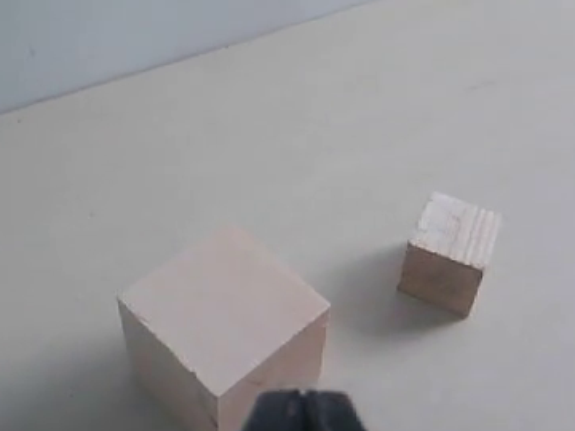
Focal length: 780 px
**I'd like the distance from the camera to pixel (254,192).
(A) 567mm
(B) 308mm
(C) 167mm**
A

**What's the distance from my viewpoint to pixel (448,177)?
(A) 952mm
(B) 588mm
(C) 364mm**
B

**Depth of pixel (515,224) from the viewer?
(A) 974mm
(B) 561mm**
B

